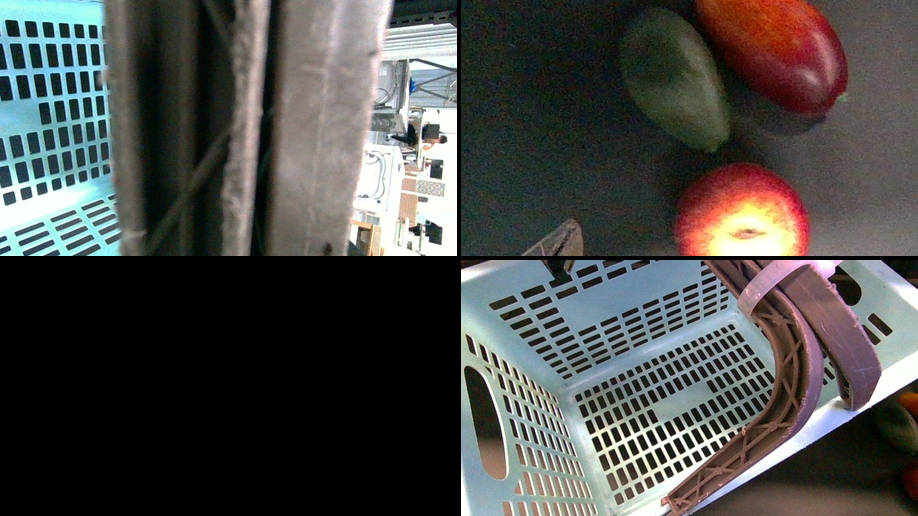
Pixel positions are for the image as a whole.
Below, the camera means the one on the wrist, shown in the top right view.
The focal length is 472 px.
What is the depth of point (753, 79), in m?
0.311
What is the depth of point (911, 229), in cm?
31.6
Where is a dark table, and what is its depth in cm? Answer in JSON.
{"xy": [501, 24], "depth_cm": 33.6}
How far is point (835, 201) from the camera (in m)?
0.317
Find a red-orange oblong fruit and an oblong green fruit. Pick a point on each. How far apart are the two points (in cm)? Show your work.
Red-orange oblong fruit: pixel (772, 37), depth ≈ 30.0 cm
Oblong green fruit: pixel (674, 78), depth ≈ 29.4 cm
Difference in the image plane ≈ 6.7 cm
Depth difference = 30.0 − 29.4 = 0.6 cm
Total distance = √(difference in the image plane² + depth difference²) = √(6.7² + 0.6²) = 6.7 cm
